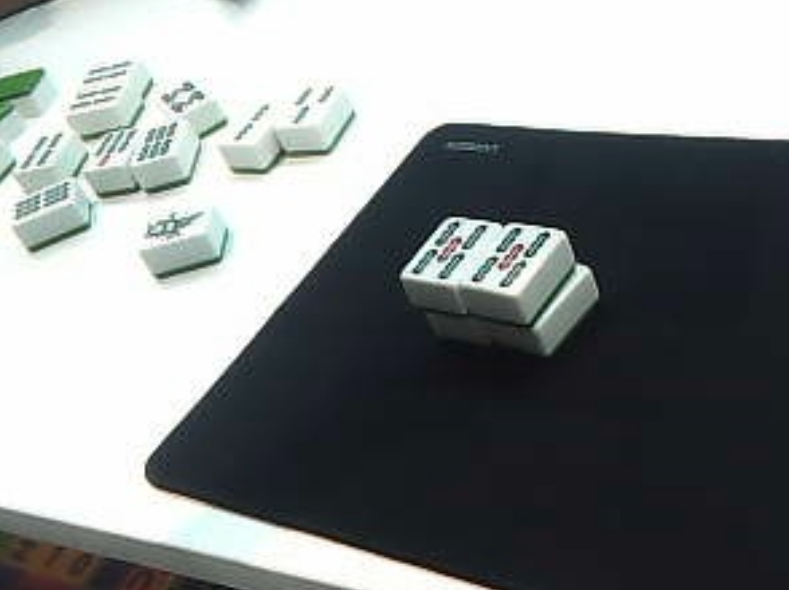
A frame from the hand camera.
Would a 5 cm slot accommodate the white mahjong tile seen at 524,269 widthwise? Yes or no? yes
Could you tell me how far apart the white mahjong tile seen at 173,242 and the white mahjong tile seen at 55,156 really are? around 18 cm
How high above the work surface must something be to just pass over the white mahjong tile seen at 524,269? around 5 cm
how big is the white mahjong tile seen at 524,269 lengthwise around 5 cm
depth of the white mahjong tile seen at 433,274 around 55 cm
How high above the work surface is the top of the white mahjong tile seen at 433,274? around 5 cm
